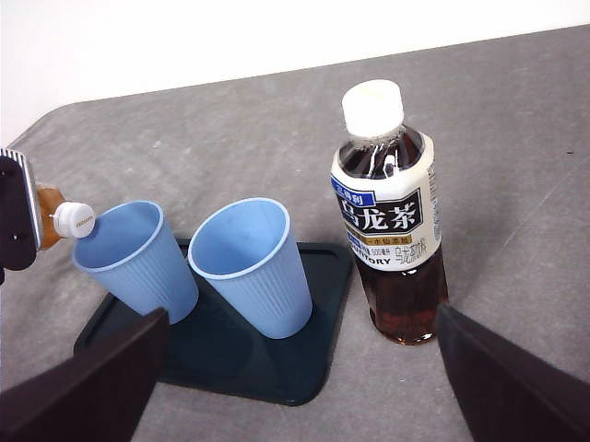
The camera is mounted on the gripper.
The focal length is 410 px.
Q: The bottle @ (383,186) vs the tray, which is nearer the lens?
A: the bottle
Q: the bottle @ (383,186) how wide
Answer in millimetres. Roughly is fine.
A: 55 millimetres
